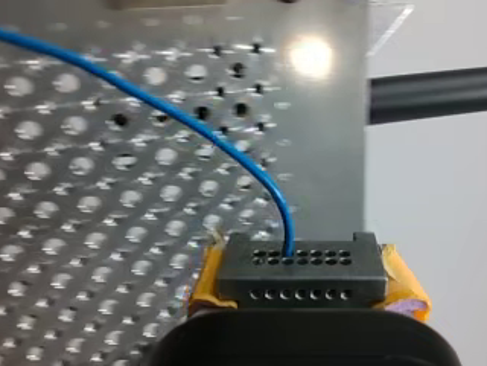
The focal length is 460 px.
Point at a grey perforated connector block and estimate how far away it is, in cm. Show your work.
Position in the image: (331, 276)
Edges: (219, 270), (384, 270)
Size in the image = 384 - 219 = 165 px
True size ≈ 3.9 cm
Distance = focal length · true size / size in the image = 460 · 3.9 / 165 = 10.9 cm
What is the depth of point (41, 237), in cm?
23.3
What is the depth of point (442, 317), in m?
0.38
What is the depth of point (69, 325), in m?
0.25
